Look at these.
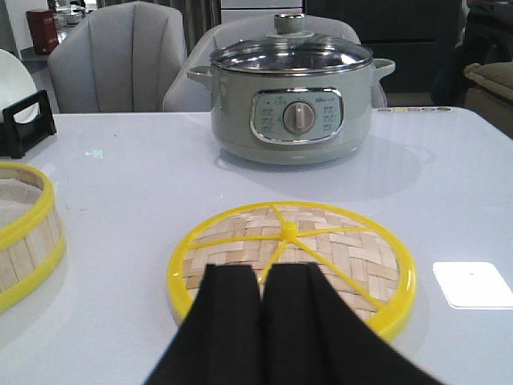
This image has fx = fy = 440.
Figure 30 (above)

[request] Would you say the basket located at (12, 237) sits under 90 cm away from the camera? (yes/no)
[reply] yes
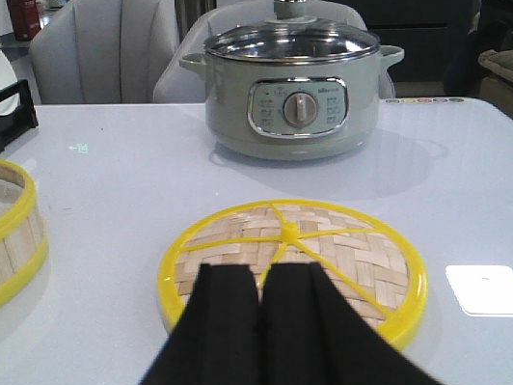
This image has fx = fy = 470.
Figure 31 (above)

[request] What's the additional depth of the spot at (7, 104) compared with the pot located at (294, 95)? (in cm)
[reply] approximately 16.9 cm
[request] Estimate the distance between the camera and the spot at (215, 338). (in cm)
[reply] approximately 8.9 cm
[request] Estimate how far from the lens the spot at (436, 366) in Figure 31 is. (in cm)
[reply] approximately 33.0 cm
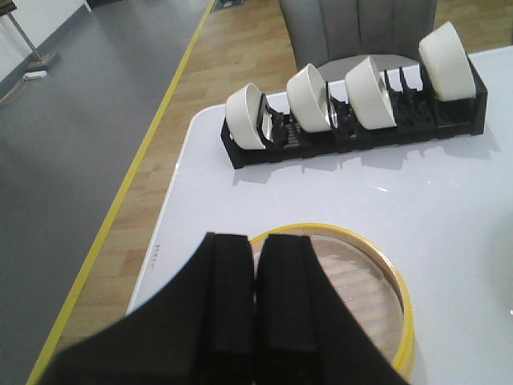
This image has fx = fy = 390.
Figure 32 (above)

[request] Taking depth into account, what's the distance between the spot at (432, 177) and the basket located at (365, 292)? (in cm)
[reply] approximately 21.6 cm
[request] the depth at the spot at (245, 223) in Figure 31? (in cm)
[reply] approximately 43.4 cm
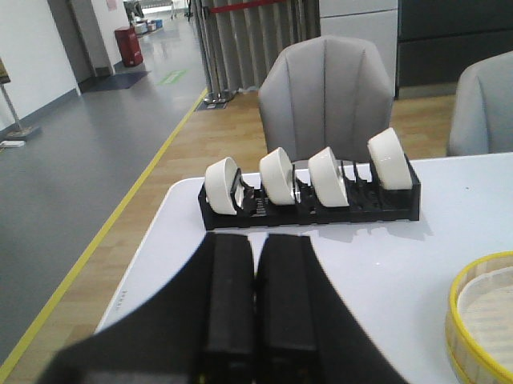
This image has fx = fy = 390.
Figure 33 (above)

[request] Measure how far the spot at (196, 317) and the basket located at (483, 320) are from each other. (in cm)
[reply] approximately 51.7 cm
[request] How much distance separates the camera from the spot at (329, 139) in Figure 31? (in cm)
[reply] approximately 58.3 cm
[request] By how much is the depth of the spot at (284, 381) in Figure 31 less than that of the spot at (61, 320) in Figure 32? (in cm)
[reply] 149.0 cm
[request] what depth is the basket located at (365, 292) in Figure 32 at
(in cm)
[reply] approximately 45.5 cm
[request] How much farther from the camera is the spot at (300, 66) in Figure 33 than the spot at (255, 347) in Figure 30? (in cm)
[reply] 141.1 cm
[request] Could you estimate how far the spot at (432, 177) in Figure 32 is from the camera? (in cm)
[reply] approximately 56.8 cm
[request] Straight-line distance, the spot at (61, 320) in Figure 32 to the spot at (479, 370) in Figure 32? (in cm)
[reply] approximately 159.5 cm
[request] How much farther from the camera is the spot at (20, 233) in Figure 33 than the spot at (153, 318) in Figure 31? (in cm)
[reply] 195.8 cm
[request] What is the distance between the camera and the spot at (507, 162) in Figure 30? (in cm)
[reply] approximately 62.3 cm
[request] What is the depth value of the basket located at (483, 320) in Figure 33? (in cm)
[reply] approximately 48.0 cm
